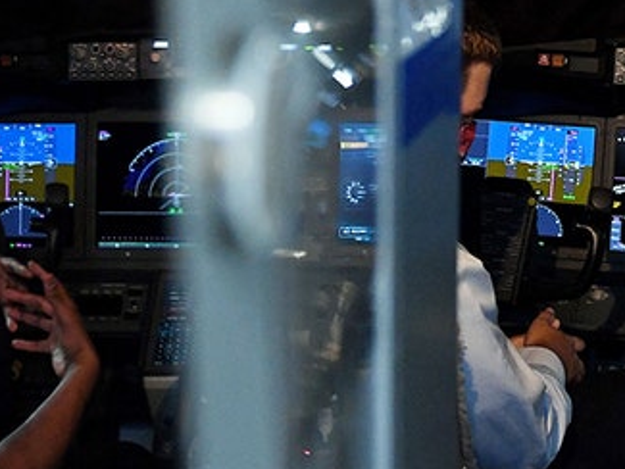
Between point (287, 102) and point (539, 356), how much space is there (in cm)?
234

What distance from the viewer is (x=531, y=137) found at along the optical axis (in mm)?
4545

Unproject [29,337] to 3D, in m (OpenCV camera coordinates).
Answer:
(-0.73, 0.27, 4.13)

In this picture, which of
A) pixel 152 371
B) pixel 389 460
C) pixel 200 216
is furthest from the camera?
pixel 152 371

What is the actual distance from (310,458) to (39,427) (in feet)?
6.81

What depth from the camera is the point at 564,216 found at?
4431 mm

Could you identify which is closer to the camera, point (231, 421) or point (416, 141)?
point (231, 421)

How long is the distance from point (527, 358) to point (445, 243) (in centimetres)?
176

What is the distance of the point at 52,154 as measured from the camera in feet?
15.3

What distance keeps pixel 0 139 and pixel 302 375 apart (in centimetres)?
400

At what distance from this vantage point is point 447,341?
4.29ft

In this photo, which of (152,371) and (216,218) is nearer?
(216,218)

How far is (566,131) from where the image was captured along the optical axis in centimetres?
452

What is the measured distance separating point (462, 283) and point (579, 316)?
2.01m

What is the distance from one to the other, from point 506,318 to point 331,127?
3674mm

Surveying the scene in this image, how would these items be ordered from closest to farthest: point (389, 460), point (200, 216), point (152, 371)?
point (200, 216)
point (389, 460)
point (152, 371)

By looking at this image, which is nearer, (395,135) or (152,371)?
(395,135)

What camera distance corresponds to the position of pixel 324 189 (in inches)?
31.7

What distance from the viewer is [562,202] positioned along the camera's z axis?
14.8 feet

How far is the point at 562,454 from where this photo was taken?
318 cm

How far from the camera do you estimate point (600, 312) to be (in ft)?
14.5

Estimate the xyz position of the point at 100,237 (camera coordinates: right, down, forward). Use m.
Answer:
(-0.62, 0.01, 4.67)

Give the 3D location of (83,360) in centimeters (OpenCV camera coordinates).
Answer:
(-44, 24, 303)
